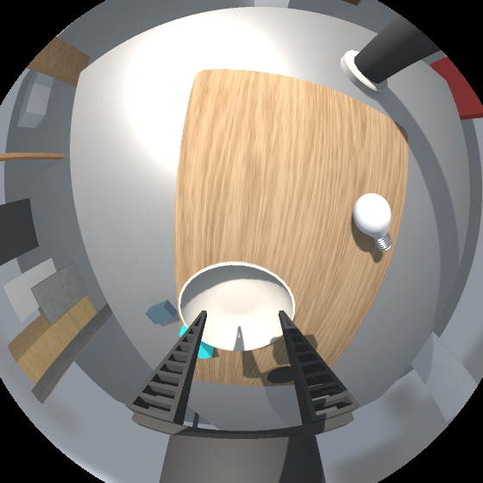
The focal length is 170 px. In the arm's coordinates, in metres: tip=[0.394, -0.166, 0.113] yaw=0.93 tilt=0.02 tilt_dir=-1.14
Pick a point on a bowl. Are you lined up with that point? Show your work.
Bowl: at (236, 304)
Where the gripper would land: (243, 267)
Gap right in the picture ≈ -0.011 m
Gap up in the picture ≈ -0.071 m
Picture right, in the arm's axes = (cos(yaw), sin(yaw)) = (cos(0.93), sin(0.93)) = (0.598, 0.802)
Picture up, in the arm's axes = (-sin(yaw), cos(yaw)) = (-0.802, 0.598)
Move = gap right · picture right + gap up · picture up = -0.011 · (0.598, 0.802) + (-0.071) · (-0.802, 0.598) = (0.050, -0.051) m
New position = tip + move = (0.394, -0.166) + (0.050, -0.051) = (0.444, -0.217) m
Length of the move = √(0.050² + (-0.051)²) = 0.071 m
Lined up (within 0.02 m)? 0.071 ≥ 0.02, so no
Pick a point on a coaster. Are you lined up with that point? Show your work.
Coaster: at (280, 375)
Where the gripper would land: (243, 267)
Gap right in the picture ≈ 0.090 m
Gap up in the picture ≈ -0.306 m
Picture right, in the arm's axes = (cos(yaw), sin(yaw)) = (cos(0.93), sin(0.93)) = (0.598, 0.802)
Picture up, in the arm's axes = (-sin(yaw), cos(yaw)) = (-0.802, 0.598)
Move = gap right · picture right + gap up · picture up = 0.090 · (0.598, 0.802) + (-0.306) · (-0.802, 0.598) = (0.299, -0.111) m
New position = tip + move = (0.394, -0.166) + (0.299, -0.111) = (0.693, -0.277) m
Length of the move = √(0.299² + (-0.111)²) = 0.319 m
Lined up (within 0.02 m)? 0.319 ≥ 0.02, so no
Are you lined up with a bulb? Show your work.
Bulb: at (373, 218)
Where the gripper would land: (243, 267)
Gap right in the picture ≈ 0.157 m
Gap up in the picture ≈ 0.074 m
Picture right, in the arm's axes = (cos(yaw), sin(yaw)) = (cos(0.93), sin(0.93)) = (0.598, 0.802)
Picture up, in the arm's axes = (-sin(yaw), cos(yaw)) = (-0.802, 0.598)
Move = gap right · picture right + gap up · picture up = 0.157 · (0.598, 0.802) + 0.074 · (-0.802, 0.598) = (0.035, 0.170) m
New position = tip + move = (0.394, -0.166) + (0.035, 0.170) = (0.429, 0.004) m
Length of the move = √(0.035² + 0.170²) = 0.174 m
Lined up (within 0.02 m)? 0.174 ≥ 0.02, so no
